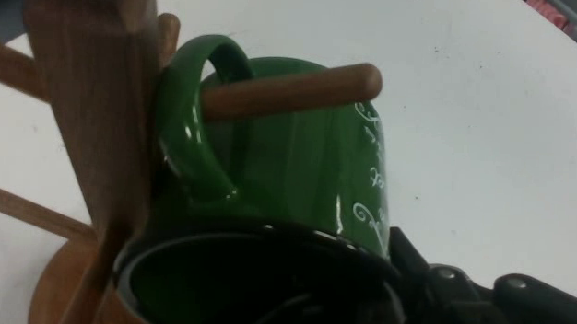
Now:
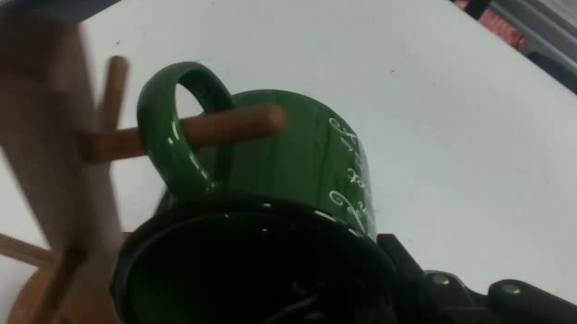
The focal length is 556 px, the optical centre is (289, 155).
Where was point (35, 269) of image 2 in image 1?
[64, 241]
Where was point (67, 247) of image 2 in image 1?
[110, 221]
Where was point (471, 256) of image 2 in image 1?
[515, 250]
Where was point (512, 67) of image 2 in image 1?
[563, 53]
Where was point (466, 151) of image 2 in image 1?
[513, 139]
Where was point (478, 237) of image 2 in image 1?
[523, 231]
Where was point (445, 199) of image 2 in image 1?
[489, 189]
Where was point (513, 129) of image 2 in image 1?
[563, 118]
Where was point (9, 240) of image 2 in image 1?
[44, 211]
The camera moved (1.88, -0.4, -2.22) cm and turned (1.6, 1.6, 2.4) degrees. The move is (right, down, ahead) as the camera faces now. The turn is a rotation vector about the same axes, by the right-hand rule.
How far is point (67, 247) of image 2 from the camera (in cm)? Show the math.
Match in image 1: (110, 221)
Lens distortion: small
With the camera's turn undone = (110, 221) rotated by (-1.6, -1.6, -2.4) degrees = (95, 245)
Parallax in x = 95 − 67 = 28 px
Pixels from centre = 95 − 289 = -194 px
Depth = (focal length × move right − pixels from centre × move ahead) / parallax = (556 × 1.88 − (-194) × (-2.22)) / 28 = (1045.28 − 430.68) / 28 = 614.6 / 28 = 21.9 cm
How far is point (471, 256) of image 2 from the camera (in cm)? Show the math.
Match in image 1: (515, 250)
Lens distortion: small
With the camera's turn undone = (515, 250) rotated by (-1.6, -1.6, -2.4) degrees = (502, 256)
Parallax in x = 502 − 471 = 31 px
Pixels from centre = 502 − 289 = 213 px
Depth = (focal length × move right − pixels from centre × move ahead) / parallax = (556 × 1.88 − 213 × (-2.22)) / 31 = (1045.28 − (-472.86)) / 31 = 1518.14 / 31 = 49.0 cm
